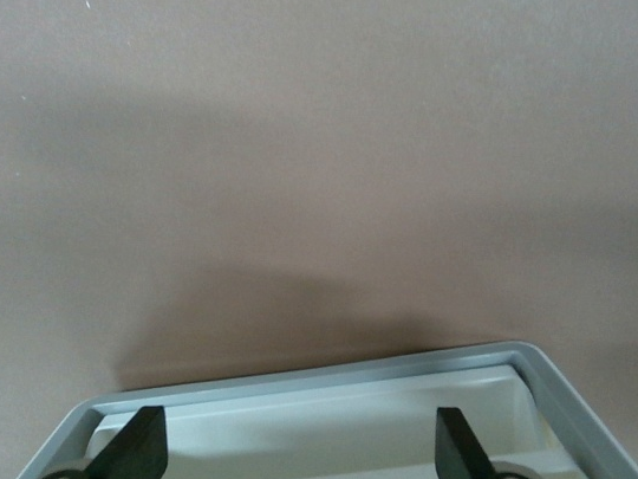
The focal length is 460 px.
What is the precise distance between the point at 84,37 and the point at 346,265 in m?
0.177

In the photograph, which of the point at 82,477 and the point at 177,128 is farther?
the point at 177,128

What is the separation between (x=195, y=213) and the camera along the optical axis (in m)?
0.256

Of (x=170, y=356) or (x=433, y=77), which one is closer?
(x=433, y=77)

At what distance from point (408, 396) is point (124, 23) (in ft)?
0.807

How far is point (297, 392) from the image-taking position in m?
0.268

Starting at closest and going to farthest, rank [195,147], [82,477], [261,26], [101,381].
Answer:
1. [82,477]
2. [261,26]
3. [195,147]
4. [101,381]

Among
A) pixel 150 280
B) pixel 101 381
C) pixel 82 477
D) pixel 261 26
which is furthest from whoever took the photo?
pixel 101 381

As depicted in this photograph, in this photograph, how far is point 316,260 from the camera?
261mm

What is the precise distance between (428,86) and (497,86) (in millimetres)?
34

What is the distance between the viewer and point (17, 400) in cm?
30.4

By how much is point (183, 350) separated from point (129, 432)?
0.522 ft

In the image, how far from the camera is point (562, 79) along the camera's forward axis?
22.4 centimetres

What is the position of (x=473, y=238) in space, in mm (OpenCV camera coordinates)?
(85, -1, 251)

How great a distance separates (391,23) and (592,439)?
21.0 cm

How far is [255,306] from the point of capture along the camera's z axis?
0.893ft

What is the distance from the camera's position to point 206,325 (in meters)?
0.278

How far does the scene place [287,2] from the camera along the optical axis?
22.1 cm

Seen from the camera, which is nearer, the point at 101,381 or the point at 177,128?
the point at 177,128

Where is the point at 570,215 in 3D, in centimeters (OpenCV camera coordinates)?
(13.6, -1.3, 24.4)

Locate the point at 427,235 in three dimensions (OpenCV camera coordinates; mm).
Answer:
(60, -2, 253)

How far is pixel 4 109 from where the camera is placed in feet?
0.804

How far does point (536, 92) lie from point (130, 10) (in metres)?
0.203
